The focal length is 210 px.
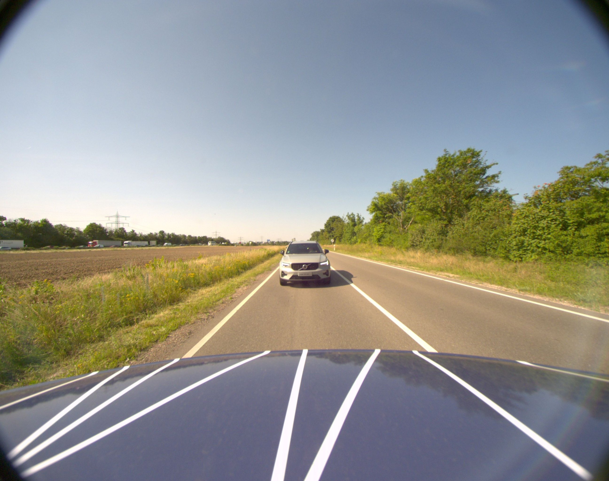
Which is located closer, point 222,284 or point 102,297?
point 102,297

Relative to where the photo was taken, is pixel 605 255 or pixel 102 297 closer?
pixel 102 297

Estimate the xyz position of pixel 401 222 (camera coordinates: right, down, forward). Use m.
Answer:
(10.08, -2.11, 22.54)

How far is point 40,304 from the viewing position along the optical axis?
16.3 feet

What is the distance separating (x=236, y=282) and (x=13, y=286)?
7.93m

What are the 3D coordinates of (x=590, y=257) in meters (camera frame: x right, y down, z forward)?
(9.00, 0.46, 6.76)

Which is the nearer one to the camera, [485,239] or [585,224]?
[585,224]

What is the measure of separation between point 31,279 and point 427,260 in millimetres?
20564

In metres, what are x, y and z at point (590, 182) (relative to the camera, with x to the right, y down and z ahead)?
(8.93, -1.90, 6.70)

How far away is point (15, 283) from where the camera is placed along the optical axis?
8367 mm

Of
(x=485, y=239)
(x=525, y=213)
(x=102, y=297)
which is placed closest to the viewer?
(x=102, y=297)

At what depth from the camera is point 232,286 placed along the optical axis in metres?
8.44

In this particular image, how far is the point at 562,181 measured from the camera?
308 inches

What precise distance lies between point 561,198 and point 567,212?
1.94ft

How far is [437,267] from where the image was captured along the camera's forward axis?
38.1 feet

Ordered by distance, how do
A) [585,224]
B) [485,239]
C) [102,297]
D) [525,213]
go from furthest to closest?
[485,239]
[525,213]
[585,224]
[102,297]

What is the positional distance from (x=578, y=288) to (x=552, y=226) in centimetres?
299

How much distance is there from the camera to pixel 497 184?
1364 centimetres

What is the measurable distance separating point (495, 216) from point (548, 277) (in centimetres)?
506

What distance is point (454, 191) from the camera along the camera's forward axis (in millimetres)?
16018

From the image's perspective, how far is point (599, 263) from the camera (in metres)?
6.88

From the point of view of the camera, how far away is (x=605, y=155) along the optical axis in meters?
7.11

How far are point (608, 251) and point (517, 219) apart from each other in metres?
2.83
